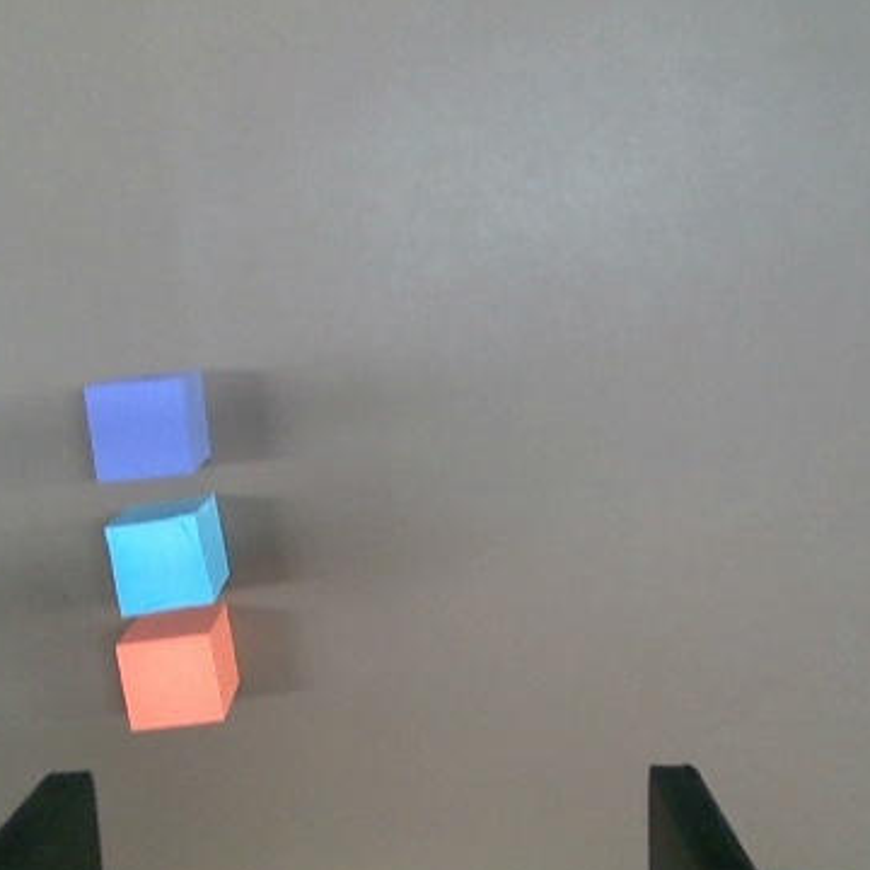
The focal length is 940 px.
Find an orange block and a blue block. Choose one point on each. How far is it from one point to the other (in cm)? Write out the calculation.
Orange block: at (175, 656), depth ~ 60.4 cm
Blue block: at (148, 426), depth ~ 57.2 cm
Difference across the image ~ 14.8 cm
Depth difference = 60.4 - 57.2 = 3.2 cm
Total distance = sqrt(difference across the image**2 + depth difference**2) = sqrt(14.8**2 + 3.2**2) = 15.1 cm
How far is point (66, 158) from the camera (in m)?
0.602
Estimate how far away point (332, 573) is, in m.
0.657
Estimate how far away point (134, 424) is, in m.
0.572
